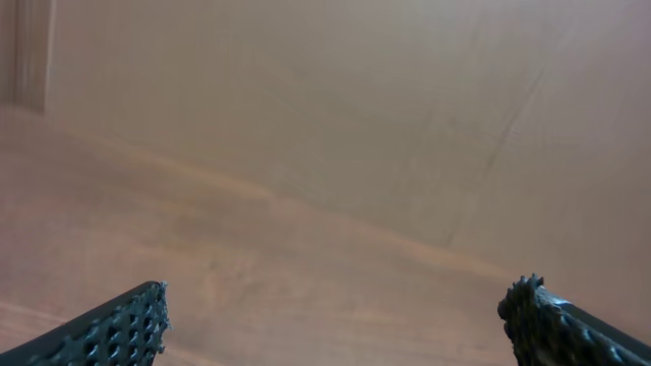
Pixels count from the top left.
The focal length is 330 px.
Q: From this vantage point, how far off is pixel (237, 160)?
A: 61.6 cm
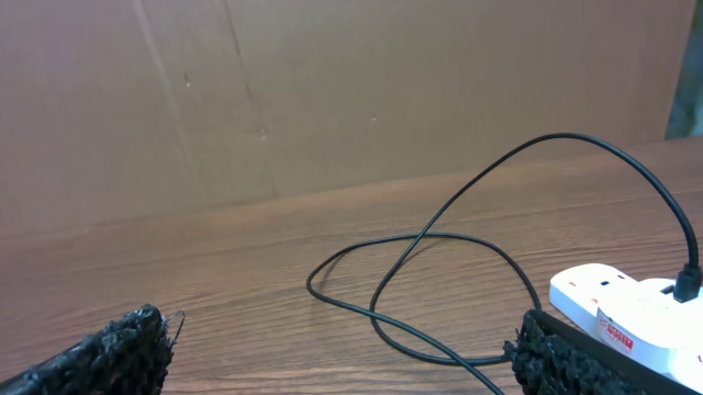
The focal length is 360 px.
Q: From this vantage point, how far off is pixel (611, 326)?
A: 24.4 cm
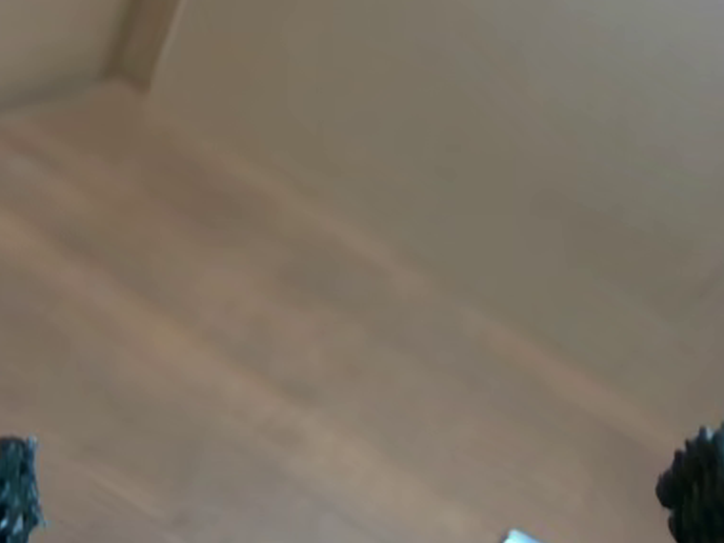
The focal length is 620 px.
Q: From this vantage point, how far off is pixel (176, 197)?
A: 75.9 cm
